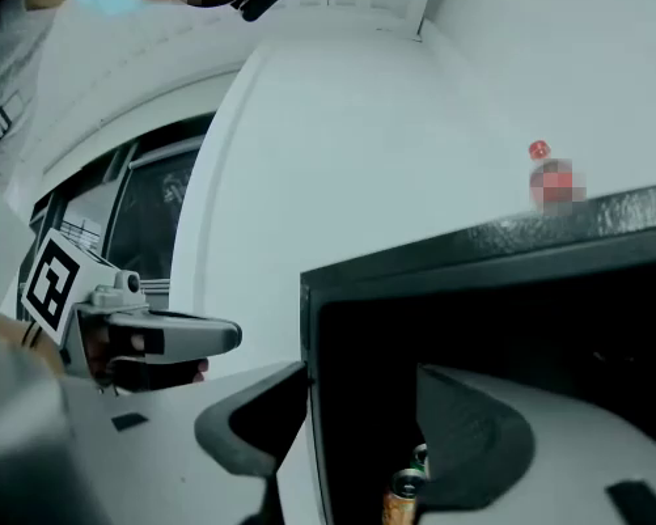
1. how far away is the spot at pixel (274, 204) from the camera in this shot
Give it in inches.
Somewhere near 21.8in.
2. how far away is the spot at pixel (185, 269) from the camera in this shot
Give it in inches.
Somewhere near 20.0in.
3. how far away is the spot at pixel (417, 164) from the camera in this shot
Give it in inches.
Somewhere near 21.8in.
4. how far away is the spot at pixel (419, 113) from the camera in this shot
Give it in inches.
Somewhere near 24.0in.
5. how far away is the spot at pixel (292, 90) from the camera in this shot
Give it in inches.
Somewhere near 26.7in.
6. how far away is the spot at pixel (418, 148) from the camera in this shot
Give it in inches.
Somewhere near 22.3in.
